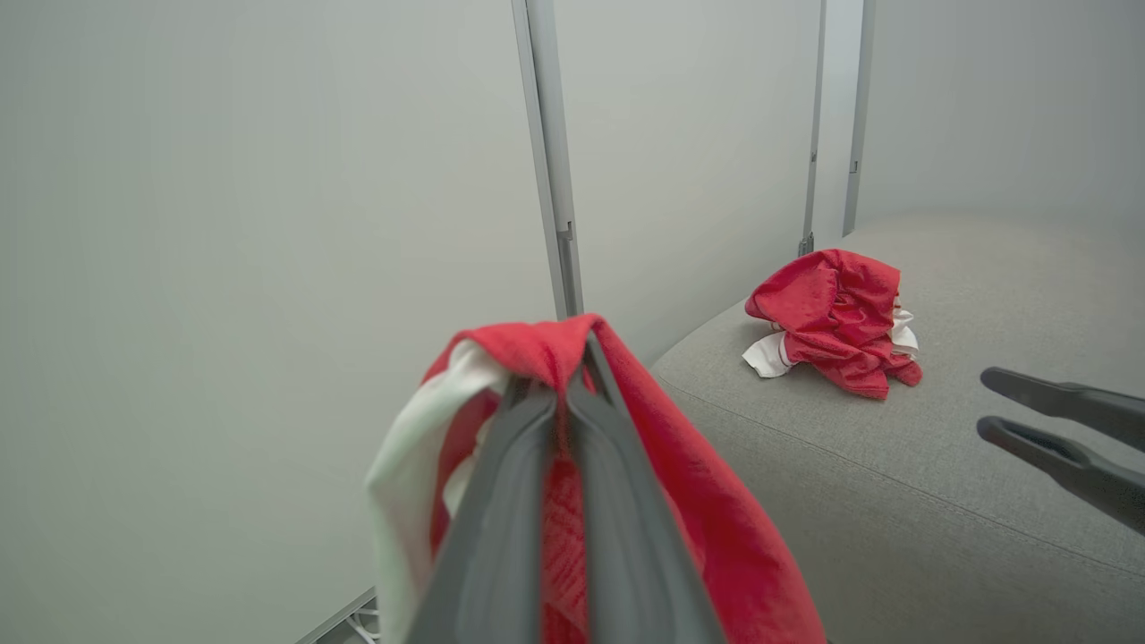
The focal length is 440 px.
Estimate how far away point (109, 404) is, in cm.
40.0
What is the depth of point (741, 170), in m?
1.15
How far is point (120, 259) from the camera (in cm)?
38.9
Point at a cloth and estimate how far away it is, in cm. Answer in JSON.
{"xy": [828, 296], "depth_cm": 46.6}
